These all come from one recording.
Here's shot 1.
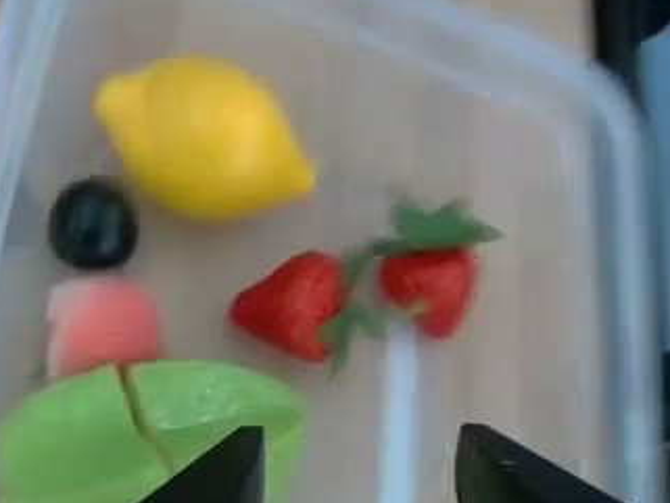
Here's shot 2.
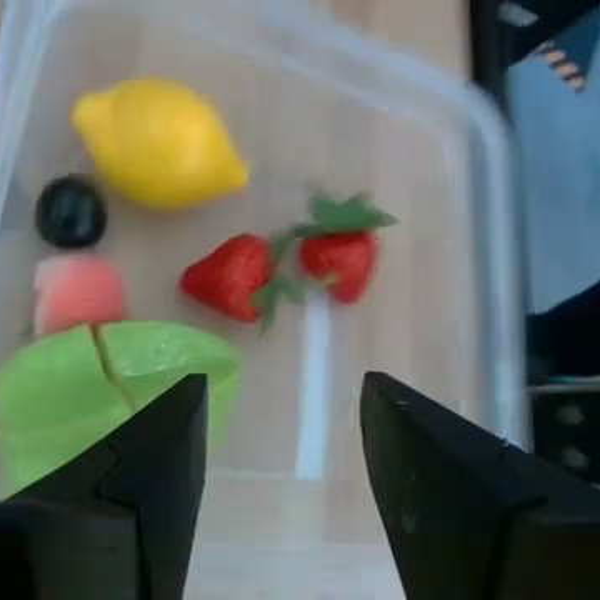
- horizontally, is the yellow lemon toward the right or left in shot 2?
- left
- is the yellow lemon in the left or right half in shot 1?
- left
